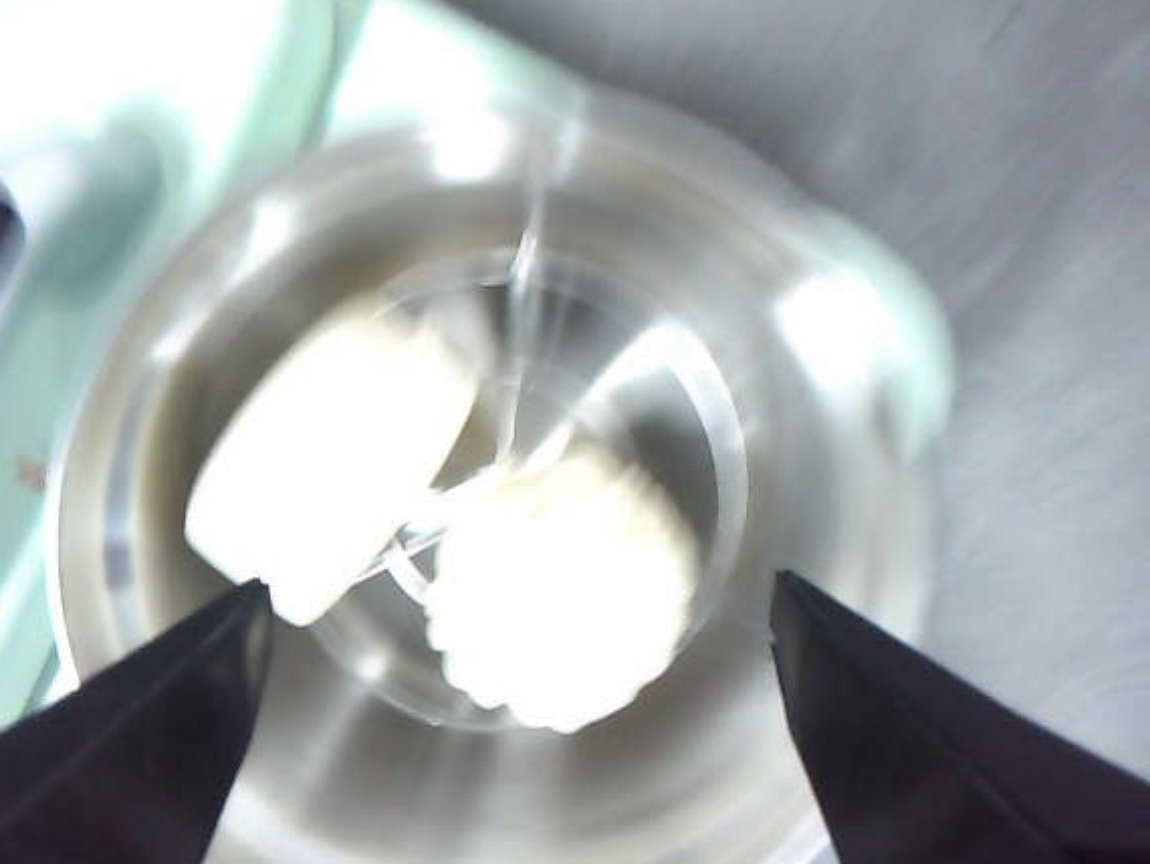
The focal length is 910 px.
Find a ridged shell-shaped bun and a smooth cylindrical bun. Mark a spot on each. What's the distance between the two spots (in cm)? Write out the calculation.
Ridged shell-shaped bun: at (561, 588), depth: about 17.8 cm
Smooth cylindrical bun: at (333, 455), depth: about 17.0 cm
Gap in the image plane: about 5.1 cm
Depth gap = 17.8 - 17.0 = 0.8 cm
Straight-line distance = sqrt(gap in the image plane^2 + depth gap^2) = sqrt(5.1^2 + 0.8^2) = 5.2 cm
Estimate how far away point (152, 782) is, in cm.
9.0
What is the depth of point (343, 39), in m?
0.241
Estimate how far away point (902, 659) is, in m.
0.095
